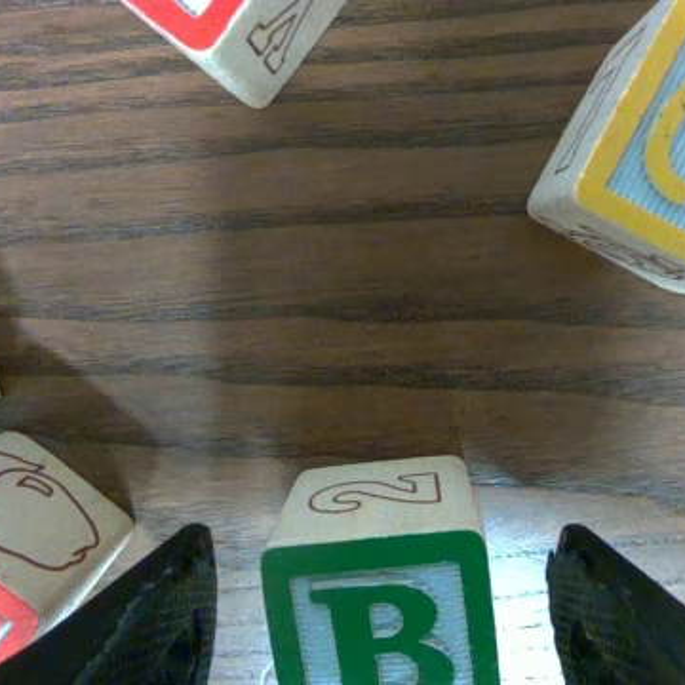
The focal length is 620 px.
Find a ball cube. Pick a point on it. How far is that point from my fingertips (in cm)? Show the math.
Where the fingertips would meet: pixel (372, 561), depth ≈ 9.5 cm
Ball cube: pixel (375, 558), depth ≈ 8.0 cm
Forward = object depth − fingertip depth = 8.0 − 9.5 = -1.5 cm
Right of the fingertips ≈ 0.1 cm
Down from the fingertips ≈ -0.6 cm
Straight-line distance = √(forward² + right² + down²) = √((-1.5)² + 0.1² + (-0.6)²) = 1.6 cm
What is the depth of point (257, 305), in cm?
10.7
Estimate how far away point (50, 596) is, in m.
0.088
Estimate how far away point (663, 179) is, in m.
0.072
